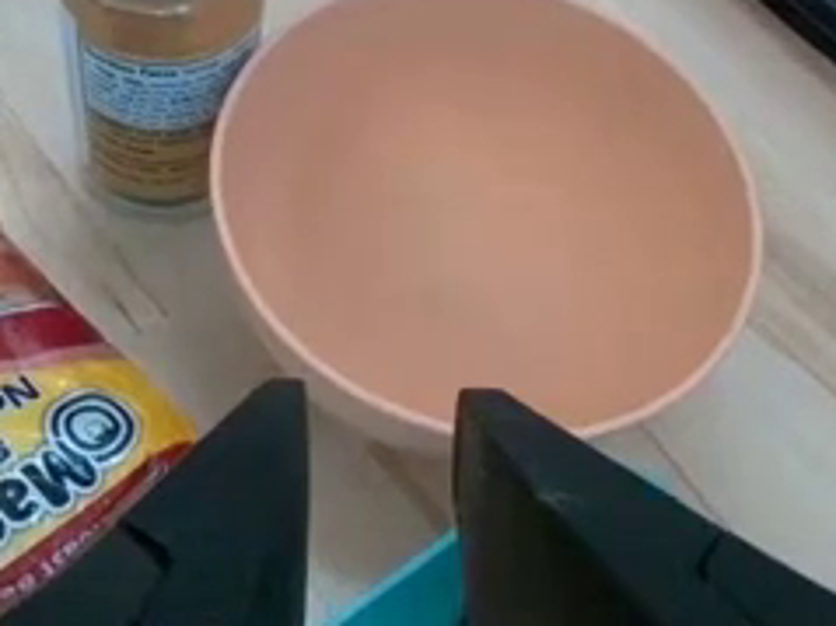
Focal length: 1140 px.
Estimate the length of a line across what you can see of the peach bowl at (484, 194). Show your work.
Physical size ~ 14.6 cm
Edge pixels: (223, 232), (749, 184)
Size in pixels = sqrt((749 - 223)**2 + (232 - 184)**2) = 528 px
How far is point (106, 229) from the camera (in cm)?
37.5
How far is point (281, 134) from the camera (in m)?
0.338
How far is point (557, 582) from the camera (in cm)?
7.6
